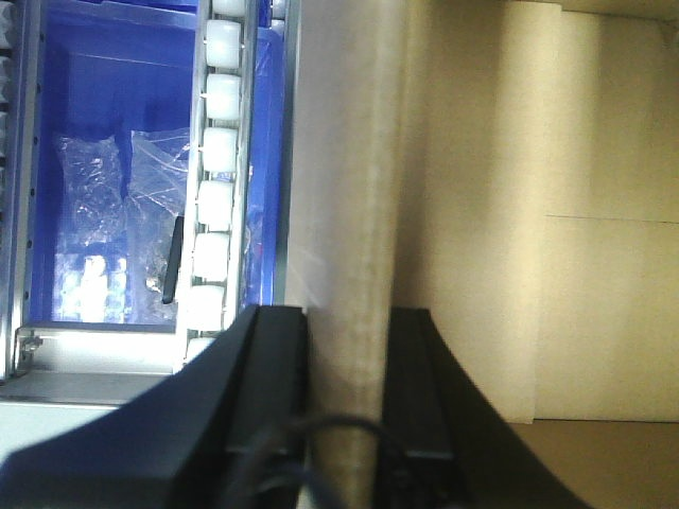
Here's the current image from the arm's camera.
**How far is the box located at (350, 160) located from the point at (329, 85)? Roughly is fine.**
0.02 m.

**Please tell me the depth of the box located at (350, 160) as seen from the camera. Roughly is fine.**
0.08 m.

**Which is at less depth: the point at (329, 85) or the point at (655, 360)?**
The point at (329, 85).

**Tell me how far into the scene the point at (477, 177) sits, measured from the camera. Roughly is fine.**
0.33 m.

**If you measured straight from the point at (108, 181) to the point at (492, 151) with a ruler, what would you get? Roughly is fine.**
0.64 m.

**i need the depth for the point at (108, 181)
Roughly is fine.**
0.80 m.

**Say which is more distant from the camera: the point at (492, 151) or the point at (337, 211).**
The point at (492, 151).

**What distance separates the point at (99, 218) from the camera? Roughly is fine.**
0.76 m.

